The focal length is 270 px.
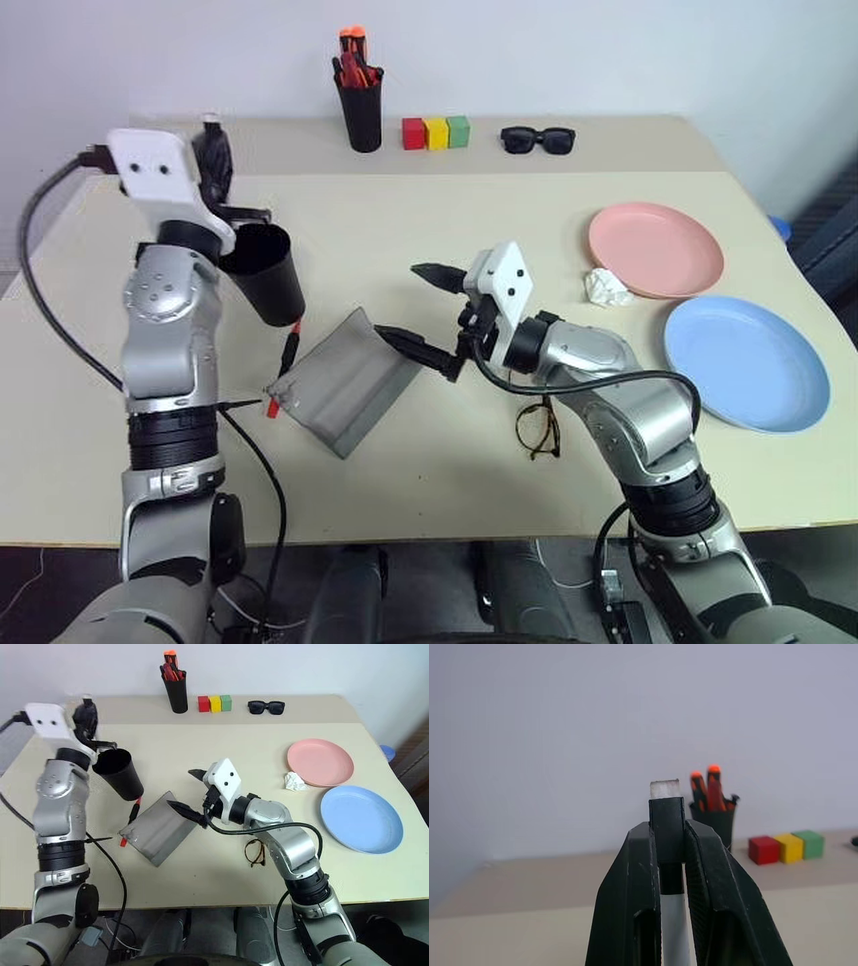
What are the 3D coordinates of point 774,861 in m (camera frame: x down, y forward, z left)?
(0.105, 0.502, -0.248)

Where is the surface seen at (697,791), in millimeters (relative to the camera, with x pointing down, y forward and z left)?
(-27, 473, -96)

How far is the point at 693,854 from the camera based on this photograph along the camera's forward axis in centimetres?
8.1

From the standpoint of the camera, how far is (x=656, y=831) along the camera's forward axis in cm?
9.8

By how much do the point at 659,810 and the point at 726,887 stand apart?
4.2 centimetres

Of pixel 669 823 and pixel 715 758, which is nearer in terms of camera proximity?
pixel 669 823

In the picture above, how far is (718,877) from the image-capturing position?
0.216ft

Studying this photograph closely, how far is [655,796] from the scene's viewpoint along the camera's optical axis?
0.332ft

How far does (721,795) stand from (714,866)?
412 millimetres

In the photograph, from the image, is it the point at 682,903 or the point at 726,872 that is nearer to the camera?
the point at 726,872

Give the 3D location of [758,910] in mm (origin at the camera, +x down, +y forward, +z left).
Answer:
(24, 60, -26)

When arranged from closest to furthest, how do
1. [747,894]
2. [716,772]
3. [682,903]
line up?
[747,894] < [682,903] < [716,772]

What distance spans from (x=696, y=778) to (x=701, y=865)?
45.7 centimetres

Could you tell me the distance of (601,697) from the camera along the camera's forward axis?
532 millimetres

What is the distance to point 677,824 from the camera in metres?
0.097

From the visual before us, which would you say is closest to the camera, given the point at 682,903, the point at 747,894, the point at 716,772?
the point at 747,894

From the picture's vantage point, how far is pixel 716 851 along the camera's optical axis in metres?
0.075

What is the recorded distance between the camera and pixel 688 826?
96 millimetres

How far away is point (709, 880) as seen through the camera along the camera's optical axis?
6.5 centimetres

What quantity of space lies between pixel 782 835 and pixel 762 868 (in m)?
0.086

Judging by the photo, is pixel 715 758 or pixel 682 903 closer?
pixel 682 903

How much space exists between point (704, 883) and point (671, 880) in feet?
0.108

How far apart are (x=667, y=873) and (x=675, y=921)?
0.056 ft
